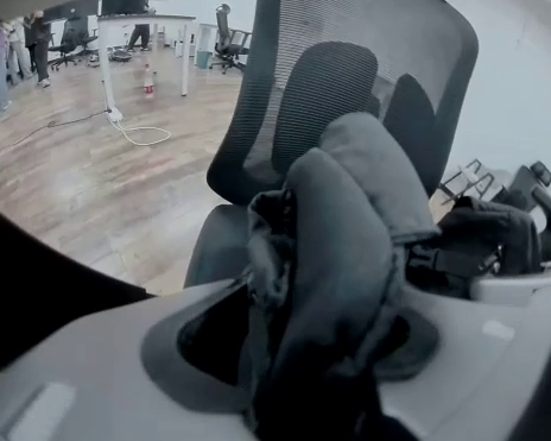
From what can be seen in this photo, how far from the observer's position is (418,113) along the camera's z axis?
0.24 metres

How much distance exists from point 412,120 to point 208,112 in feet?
5.30

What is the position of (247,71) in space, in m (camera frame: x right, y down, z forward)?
(-0.041, -0.192, 0.185)

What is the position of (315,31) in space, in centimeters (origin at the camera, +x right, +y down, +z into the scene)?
(5.2, -26.5, 16.5)

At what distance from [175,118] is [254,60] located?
1408 millimetres

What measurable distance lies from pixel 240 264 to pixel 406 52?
1.517 ft

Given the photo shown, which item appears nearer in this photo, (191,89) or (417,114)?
(417,114)

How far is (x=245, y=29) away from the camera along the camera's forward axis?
2188 mm

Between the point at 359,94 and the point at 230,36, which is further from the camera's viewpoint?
the point at 230,36

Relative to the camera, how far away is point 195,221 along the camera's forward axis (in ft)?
2.51

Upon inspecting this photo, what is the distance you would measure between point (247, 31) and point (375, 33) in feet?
12.41

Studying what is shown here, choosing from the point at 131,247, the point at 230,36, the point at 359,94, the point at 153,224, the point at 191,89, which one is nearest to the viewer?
the point at 359,94

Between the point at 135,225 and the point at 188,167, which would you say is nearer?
the point at 135,225

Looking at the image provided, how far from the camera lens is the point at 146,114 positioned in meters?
1.14

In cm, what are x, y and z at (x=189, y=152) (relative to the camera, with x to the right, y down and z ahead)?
(-54.2, -40.4, 100.7)

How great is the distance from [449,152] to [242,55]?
3809 mm

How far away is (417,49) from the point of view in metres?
0.18

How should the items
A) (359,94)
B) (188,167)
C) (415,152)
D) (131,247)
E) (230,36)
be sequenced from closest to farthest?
(359,94), (415,152), (131,247), (188,167), (230,36)

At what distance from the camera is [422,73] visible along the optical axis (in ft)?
0.65

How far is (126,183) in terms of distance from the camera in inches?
30.00

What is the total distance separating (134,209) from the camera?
0.70 metres

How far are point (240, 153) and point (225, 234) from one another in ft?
0.44

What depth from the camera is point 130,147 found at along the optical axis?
35.26 inches
